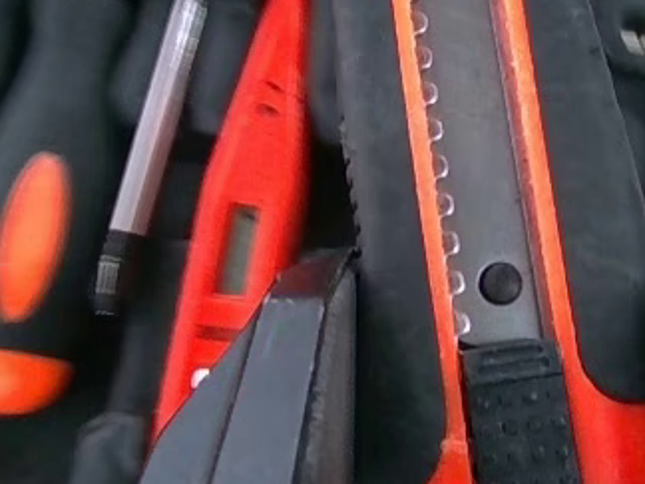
Need depth of pixel column 444, row 206 from the camera. In inches, please.
Answer:
Roughly 3.9 inches
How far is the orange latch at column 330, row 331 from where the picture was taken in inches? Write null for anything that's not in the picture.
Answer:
null
How far from the camera would you say pixel column 644, row 381 is in inches?
Answer:
Roughly 3.5 inches
Give a pixel on a slim red screwdriver, and its distance along the optical axis in inches. Write null for anything that's not in the picture.
Answer:
column 241, row 234, 5.8 inches
Is pixel column 180, row 327 more in the foreground than the orange-and-black utility knife at column 478, row 152? (yes/no)
Write null for anything that's not in the picture.
Answer:
No
